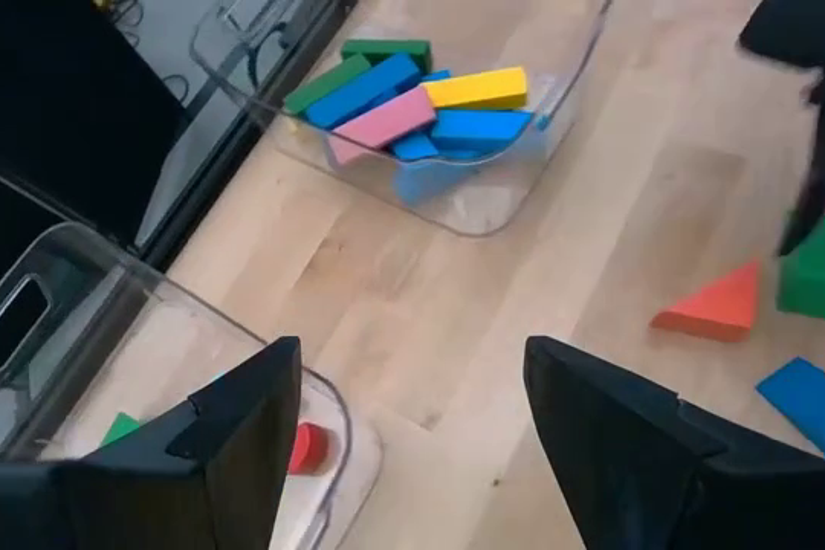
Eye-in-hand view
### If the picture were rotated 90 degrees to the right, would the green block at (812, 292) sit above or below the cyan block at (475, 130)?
below

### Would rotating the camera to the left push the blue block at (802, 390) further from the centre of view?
yes

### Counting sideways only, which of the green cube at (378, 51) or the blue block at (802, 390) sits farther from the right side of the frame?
the green cube

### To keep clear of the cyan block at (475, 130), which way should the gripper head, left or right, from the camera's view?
left

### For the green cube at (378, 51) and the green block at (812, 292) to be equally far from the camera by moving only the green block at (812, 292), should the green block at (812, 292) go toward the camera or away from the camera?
away from the camera

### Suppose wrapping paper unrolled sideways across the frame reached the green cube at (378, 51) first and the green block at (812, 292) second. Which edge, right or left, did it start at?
left

